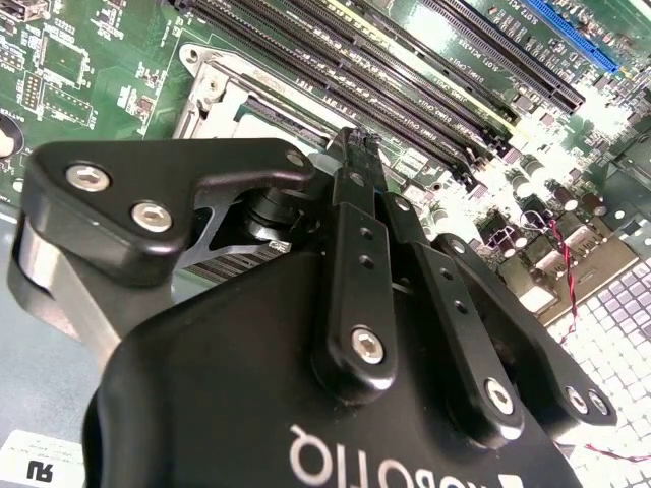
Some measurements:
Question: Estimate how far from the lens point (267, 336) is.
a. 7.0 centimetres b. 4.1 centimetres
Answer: a

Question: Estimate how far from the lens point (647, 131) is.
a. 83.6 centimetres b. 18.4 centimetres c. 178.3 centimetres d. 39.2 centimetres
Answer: b

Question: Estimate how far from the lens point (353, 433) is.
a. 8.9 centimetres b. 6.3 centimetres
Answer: b

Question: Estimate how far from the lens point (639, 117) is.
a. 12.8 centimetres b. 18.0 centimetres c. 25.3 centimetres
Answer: b

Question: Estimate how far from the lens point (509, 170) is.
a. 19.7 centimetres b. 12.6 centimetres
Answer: a

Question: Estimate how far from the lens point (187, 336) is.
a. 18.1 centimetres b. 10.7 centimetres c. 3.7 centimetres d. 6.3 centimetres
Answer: d

